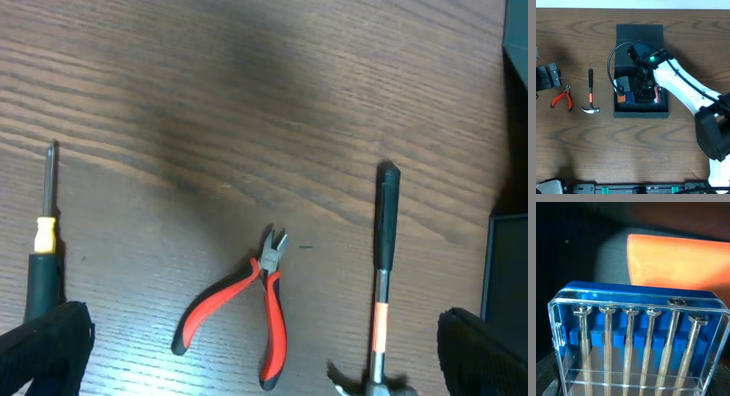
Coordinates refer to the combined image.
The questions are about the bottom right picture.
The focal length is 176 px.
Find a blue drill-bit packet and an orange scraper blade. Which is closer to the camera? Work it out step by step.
Blue drill-bit packet: at (639, 342), depth ≈ 6.9 cm
Orange scraper blade: at (693, 263), depth ≈ 14.0 cm
Compare the depths: 6.9 < 14.0
Closer: blue drill-bit packet
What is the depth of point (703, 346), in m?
0.069
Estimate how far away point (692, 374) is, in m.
0.077
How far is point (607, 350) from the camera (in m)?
0.072
